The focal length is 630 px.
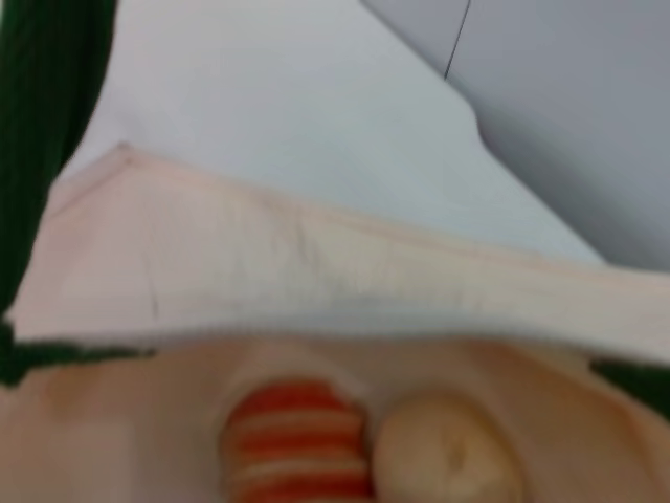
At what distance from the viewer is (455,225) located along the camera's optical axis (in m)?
0.406

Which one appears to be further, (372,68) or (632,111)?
(372,68)

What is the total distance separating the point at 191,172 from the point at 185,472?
0.191 m

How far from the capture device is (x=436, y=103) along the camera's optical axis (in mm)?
495

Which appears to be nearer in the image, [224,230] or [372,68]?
[224,230]

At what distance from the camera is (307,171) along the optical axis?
0.422 meters

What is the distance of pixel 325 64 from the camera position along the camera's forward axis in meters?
0.508

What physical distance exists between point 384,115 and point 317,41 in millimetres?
105

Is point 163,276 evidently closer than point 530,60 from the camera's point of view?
Yes

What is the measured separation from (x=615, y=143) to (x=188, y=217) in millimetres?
273

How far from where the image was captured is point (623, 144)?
0.406 meters

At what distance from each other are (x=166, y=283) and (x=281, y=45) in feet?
0.854

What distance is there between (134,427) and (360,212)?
0.597ft

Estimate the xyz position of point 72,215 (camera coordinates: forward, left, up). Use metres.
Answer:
(0.365, 0.154, 0.022)

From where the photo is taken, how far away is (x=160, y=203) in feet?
1.244

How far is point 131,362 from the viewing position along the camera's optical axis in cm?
30.7

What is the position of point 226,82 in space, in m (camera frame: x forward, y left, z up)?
(0.474, 0.086, 0.127)

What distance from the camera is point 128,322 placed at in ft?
1.045

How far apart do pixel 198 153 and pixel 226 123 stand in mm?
38

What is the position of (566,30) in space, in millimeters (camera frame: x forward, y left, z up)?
(418, -147, 145)

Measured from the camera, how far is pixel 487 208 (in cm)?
42.3
